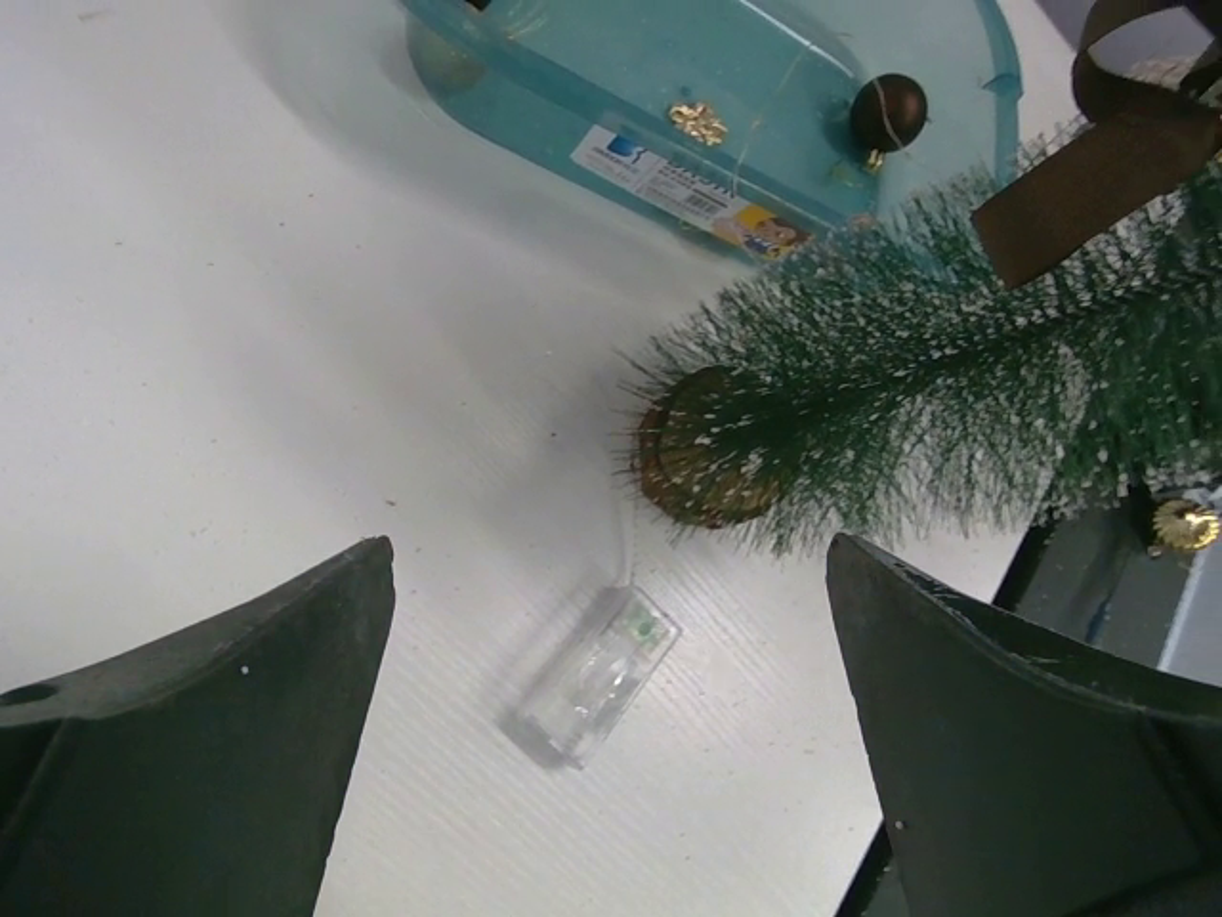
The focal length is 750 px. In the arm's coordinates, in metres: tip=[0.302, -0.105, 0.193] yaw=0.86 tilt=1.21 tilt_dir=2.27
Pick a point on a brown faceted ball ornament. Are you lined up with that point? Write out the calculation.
Brown faceted ball ornament: pixel (888, 113)
Where the gripper would land if it went straight down: (439, 624)
Gap right in the image: about 0.251 m
Gap up in the image: about 0.319 m
Image right, in the arm's axes = (cos(yaw), sin(yaw)) = (cos(0.86), sin(0.86)) = (0.652, 0.758)
Image up, in the arm's axes = (-sin(yaw), cos(yaw)) = (-0.758, 0.652)
Move = gap right * image right + gap up * image up = 0.251 * (0.652, 0.758) + 0.319 * (-0.758, 0.652) = (-0.078, 0.398) m
New position = tip + move = (0.302, -0.105) + (-0.078, 0.398) = (0.224, 0.293) m
Length of the move = sqrt((-0.078)^2 + 0.398^2) = 0.406 m
Lined up (within 0.02 m)? 0.406 >= 0.02, so no
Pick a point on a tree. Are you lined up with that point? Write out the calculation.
Tree: pixel (867, 390)
Where the gripper would land if it went straight down: (439, 624)
Gap right in the image: about 0.119 m
Gap up in the image: about 0.073 m
Image right, in the arm's axes = (cos(yaw), sin(yaw)) = (cos(0.86), sin(0.86)) = (0.652, 0.758)
Image up, in the arm's axes = (-sin(yaw), cos(yaw)) = (-0.758, 0.652)
Move = gap right * image right + gap up * image up = 0.119 * (0.652, 0.758) + 0.073 * (-0.758, 0.652) = (0.022, 0.138) m
New position = tip + move = (0.302, -0.105) + (0.022, 0.138) = (0.324, 0.033) m
Length of the move = sqrt(0.022^2 + 0.138^2) = 0.140 m
Lined up (within 0.02 m)? 0.140 >= 0.02, so no
